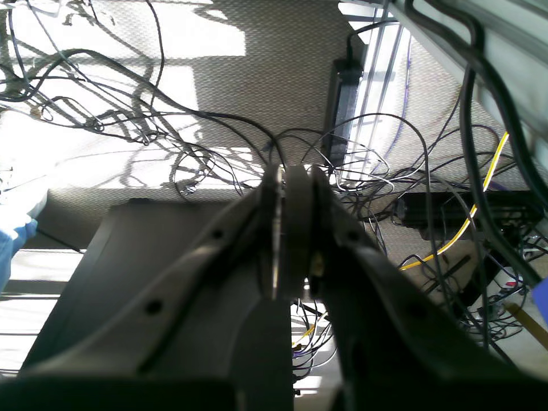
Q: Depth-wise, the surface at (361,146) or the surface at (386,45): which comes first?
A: The surface at (386,45)
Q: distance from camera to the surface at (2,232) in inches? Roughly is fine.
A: About 24 inches
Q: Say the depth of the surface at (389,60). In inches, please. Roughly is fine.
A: About 22 inches
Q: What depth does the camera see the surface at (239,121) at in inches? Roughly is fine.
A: About 27 inches
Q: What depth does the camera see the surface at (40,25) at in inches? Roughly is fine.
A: About 23 inches
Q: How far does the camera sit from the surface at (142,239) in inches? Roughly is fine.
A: About 29 inches
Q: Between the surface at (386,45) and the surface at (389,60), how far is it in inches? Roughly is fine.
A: About 1 inch
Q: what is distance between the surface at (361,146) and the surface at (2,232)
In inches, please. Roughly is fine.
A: About 29 inches
